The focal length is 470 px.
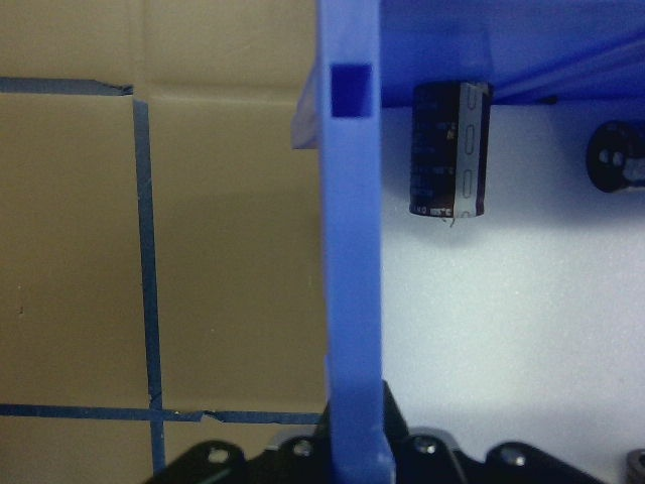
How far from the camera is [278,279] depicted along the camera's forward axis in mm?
335

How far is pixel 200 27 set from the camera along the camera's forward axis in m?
0.305

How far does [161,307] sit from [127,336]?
0.035 m

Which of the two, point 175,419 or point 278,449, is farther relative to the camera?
point 175,419

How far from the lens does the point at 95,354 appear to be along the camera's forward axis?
347 mm

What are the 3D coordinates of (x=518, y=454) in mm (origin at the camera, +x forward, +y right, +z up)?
(108, 45, -50)

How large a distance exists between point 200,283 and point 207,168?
82 mm

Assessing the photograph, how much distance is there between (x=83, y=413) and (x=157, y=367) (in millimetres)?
71

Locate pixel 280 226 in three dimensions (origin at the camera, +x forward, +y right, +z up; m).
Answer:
(0.328, -0.032, 0.010)

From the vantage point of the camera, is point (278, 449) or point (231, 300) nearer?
point (278, 449)

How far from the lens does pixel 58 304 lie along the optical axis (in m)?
0.339

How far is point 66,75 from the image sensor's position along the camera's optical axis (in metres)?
0.310

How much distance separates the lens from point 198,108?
31.4cm

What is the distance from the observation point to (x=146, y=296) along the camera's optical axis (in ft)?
1.110

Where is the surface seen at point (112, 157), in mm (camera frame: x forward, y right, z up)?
(320, -147, 57)

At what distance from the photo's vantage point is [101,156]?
32.0 centimetres

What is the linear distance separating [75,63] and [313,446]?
12.03 inches

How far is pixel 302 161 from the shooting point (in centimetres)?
32.0

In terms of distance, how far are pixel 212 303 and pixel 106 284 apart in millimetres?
77

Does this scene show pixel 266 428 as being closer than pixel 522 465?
No
